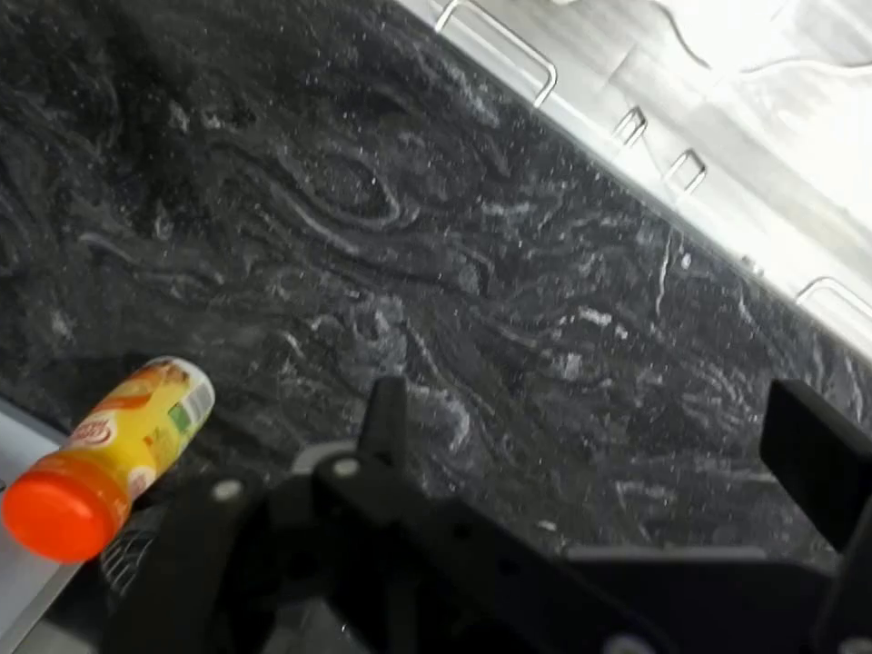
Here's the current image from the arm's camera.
So the gripper opens to 13cm. Is the orange-capped jar too wide for it? Reply YES or NO. -> NO
Which way should someone move the orange-capped jar so it appears centred left-to-right in the photo, with the camera unchanged? -> right
